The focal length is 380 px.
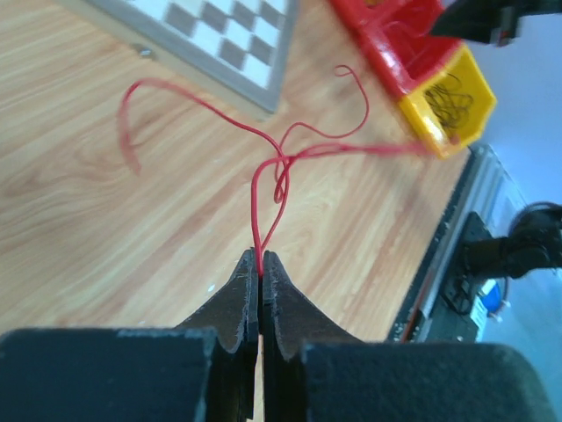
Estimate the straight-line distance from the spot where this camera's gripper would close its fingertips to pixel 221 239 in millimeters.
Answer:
225

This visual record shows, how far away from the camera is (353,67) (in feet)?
1.912

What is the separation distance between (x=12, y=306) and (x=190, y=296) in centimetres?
13.3

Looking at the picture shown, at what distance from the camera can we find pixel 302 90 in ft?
1.635

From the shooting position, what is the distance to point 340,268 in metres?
0.456

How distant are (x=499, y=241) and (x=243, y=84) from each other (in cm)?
44.2

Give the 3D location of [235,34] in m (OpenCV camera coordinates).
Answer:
(-0.050, -0.194, 0.416)

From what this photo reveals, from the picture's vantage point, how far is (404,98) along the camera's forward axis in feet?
1.948

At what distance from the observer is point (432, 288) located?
0.557 meters

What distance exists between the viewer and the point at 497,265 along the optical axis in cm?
57.6

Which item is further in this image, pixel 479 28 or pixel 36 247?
pixel 479 28

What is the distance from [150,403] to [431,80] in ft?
2.088

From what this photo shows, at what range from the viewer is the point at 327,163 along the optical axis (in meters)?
0.491

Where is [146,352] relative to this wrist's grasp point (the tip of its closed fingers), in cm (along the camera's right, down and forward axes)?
(-0.4, -0.6, -11.7)

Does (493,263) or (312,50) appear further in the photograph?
(493,263)

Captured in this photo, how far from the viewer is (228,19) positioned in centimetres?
41.4

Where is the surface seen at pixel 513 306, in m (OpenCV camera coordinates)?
(0.410, 0.169, 0.684)

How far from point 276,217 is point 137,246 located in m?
0.155

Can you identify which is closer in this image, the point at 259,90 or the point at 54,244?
the point at 54,244

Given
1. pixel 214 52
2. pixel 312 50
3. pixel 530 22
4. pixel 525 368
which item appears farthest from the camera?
pixel 530 22

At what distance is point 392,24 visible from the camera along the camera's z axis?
688 mm

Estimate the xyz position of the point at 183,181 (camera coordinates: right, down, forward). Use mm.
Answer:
(-93, -28, 359)

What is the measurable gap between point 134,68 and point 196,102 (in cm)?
6.7

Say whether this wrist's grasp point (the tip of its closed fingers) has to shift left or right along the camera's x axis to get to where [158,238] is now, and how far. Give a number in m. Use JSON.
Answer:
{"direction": "left", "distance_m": 0.100}

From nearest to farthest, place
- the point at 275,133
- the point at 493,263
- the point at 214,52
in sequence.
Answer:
1. the point at 214,52
2. the point at 275,133
3. the point at 493,263

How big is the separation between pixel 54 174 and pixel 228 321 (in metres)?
0.275

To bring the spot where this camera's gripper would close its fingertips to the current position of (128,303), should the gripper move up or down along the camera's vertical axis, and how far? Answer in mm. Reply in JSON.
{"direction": "down", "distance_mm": 56}
